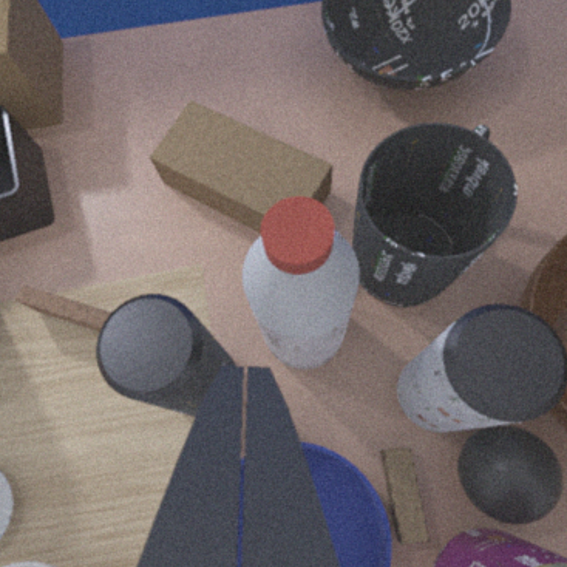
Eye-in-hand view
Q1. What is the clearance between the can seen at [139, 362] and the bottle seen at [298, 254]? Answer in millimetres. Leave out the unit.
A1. 27

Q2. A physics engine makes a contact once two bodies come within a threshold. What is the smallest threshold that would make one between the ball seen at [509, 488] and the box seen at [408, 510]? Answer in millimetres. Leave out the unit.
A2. 25

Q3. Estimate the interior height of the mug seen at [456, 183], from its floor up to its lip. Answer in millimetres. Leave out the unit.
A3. 104

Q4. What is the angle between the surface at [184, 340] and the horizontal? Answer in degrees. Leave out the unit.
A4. 3

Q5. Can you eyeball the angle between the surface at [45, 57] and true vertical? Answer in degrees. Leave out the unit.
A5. 0

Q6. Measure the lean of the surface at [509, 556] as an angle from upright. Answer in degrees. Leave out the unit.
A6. 0

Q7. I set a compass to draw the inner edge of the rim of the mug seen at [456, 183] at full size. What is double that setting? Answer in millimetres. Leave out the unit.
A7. 81

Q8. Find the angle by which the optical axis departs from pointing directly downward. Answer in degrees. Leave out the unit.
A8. 19

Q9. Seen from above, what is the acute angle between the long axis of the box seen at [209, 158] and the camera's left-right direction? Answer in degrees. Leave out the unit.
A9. 30

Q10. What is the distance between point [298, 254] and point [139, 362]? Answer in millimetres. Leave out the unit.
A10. 93

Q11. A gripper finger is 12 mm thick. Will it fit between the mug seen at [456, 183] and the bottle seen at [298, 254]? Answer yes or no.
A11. yes

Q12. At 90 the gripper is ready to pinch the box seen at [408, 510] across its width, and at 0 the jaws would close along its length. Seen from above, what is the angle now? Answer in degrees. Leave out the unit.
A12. 82

